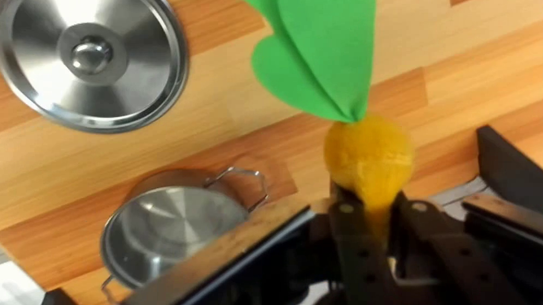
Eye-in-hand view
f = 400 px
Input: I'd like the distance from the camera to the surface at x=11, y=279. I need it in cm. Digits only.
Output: 30.8
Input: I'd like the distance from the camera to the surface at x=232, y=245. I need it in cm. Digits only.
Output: 10.8
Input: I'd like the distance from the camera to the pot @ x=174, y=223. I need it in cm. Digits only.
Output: 29.5
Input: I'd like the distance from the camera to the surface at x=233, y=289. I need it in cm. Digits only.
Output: 9.4
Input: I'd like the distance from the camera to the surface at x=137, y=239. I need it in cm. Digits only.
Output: 29.7
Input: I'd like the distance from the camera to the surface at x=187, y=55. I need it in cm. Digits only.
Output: 23.4
